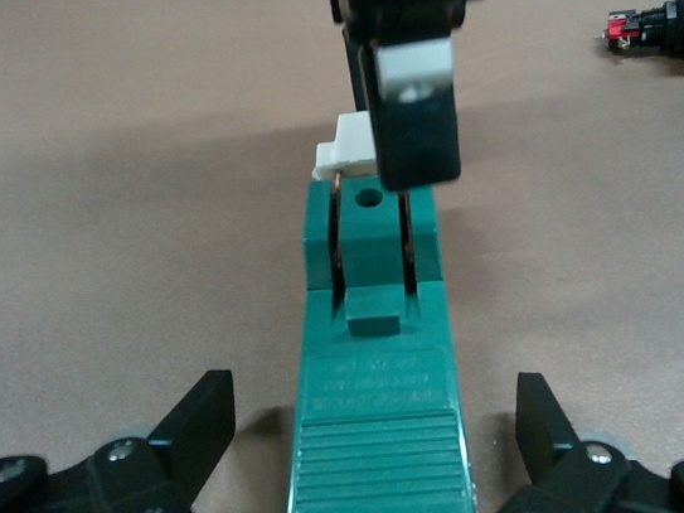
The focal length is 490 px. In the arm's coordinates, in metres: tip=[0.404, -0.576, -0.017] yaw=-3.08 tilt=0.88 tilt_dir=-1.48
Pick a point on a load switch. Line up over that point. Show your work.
Load switch: pixel (377, 412)
Where the gripper would land: (375, 400)
Offset right in the image ≈ 0.006 m
Offset up in the image ≈ -0.021 m
Image right, in the arm's axes = (cos(yaw), sin(yaw)) = (cos(-3.08), sin(-3.08)) = (-0.998, -0.062)
Image up, in the arm's axes = (-sin(yaw), cos(yaw)) = (0.062, -0.998)
Move = offset right × image right + offset up × image up = 0.006 × (-0.998, -0.062) + (-0.021) × (0.062, -0.998) = (-0.007, 0.021) m
Goal = tip + move = (0.404, -0.576) + (-0.007, 0.021) = (0.397, -0.555) m
Length of the move = √((-0.007)² + 0.021²) = 0.022 m
Lined up to begin with (within 0.02 m)? 0.022 ≥ 0.02, so no
